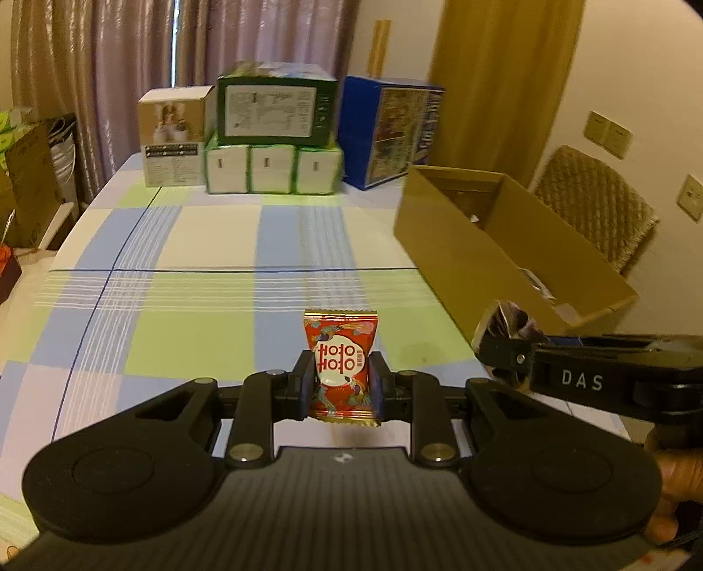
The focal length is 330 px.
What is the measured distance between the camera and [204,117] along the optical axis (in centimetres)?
50.3

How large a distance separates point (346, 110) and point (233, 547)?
66.3 centimetres

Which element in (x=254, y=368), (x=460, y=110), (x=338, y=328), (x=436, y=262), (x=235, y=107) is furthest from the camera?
(x=460, y=110)

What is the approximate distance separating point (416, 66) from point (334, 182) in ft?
1.573

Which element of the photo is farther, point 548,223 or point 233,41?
point 233,41

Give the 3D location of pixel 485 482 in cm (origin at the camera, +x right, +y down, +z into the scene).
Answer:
(2.6, 3.8, 4.8)

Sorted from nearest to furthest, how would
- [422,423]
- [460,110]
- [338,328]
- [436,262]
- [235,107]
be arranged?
[422,423]
[338,328]
[436,262]
[235,107]
[460,110]

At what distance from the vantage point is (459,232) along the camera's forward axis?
37.8cm

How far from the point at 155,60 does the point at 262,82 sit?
113.9cm

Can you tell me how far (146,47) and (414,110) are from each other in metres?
1.275

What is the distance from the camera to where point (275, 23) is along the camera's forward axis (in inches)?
43.09

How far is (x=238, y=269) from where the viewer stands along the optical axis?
0.434 m

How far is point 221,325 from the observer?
14.16 inches

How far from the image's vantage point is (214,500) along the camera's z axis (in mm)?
45

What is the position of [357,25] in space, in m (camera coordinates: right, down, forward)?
(0.067, -1.120, 1.139)

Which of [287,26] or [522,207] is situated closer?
[522,207]

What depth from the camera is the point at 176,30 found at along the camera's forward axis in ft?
3.233

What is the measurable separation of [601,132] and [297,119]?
868 millimetres

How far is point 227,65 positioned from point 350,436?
152.4cm

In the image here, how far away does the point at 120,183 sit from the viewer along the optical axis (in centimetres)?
56.2

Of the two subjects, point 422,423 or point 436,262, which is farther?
point 436,262

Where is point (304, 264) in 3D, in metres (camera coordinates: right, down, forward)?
(-0.055, -0.020, 0.464)

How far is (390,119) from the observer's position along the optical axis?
1.933 feet
